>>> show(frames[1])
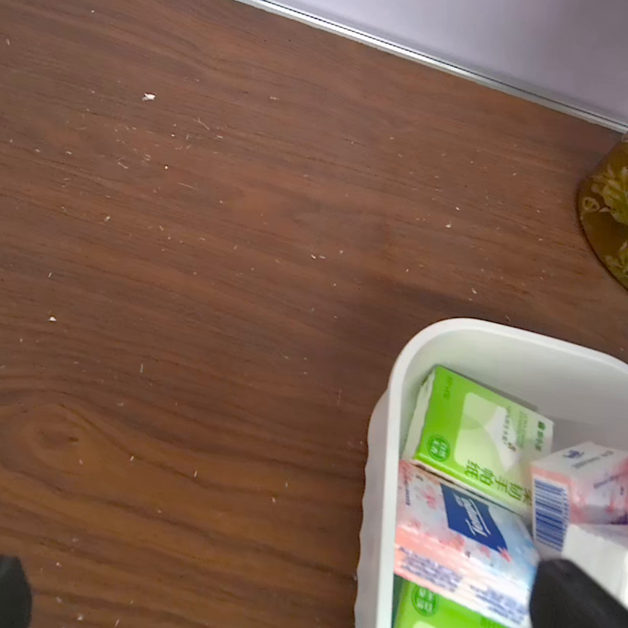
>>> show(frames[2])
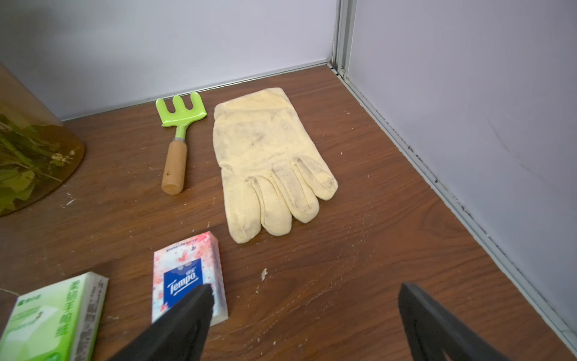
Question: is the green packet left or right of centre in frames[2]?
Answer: left

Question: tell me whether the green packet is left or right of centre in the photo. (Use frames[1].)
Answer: right

